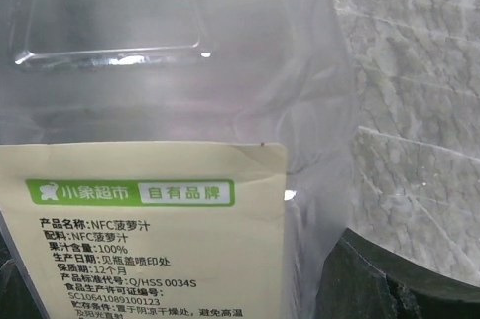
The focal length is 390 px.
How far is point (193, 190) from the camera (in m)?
0.062
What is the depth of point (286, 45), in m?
0.296
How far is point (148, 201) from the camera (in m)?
0.063
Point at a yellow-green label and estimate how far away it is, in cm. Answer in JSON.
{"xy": [48, 192], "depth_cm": 6.5}
